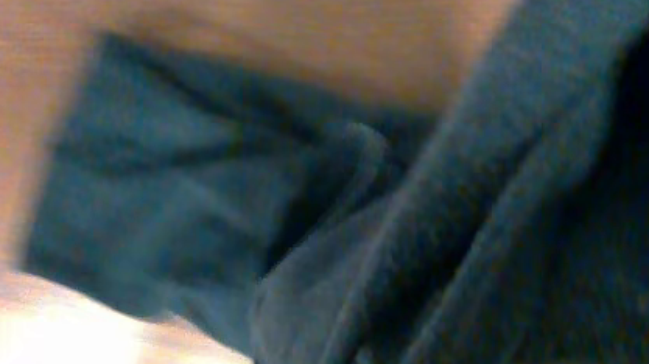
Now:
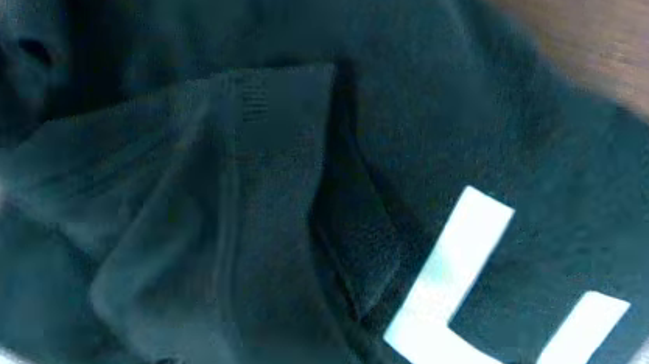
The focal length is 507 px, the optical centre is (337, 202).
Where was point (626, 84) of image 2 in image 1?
[317, 36]
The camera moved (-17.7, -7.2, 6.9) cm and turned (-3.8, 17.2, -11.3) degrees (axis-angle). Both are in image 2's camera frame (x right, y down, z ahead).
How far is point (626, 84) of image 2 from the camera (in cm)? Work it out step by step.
In image 1: (317, 36)
Lens distortion: small
Corrected for the turn = (317, 36) rotated by (3.8, -17.2, 11.3) degrees = (197, -28)
Shift in x = 197 − 626 = -429 px
Pixels from centre = 197 − 337 = -140 px
Depth = (focal length × move right − pixels from centre × move ahead) ÷ shift = (507 × (-17.7) − (-140) × 6.9) ÷ (-429) = (-8973.9 − (-966)) ÷ (-429) = -8007.9 ÷ (-429) = 18.7 cm
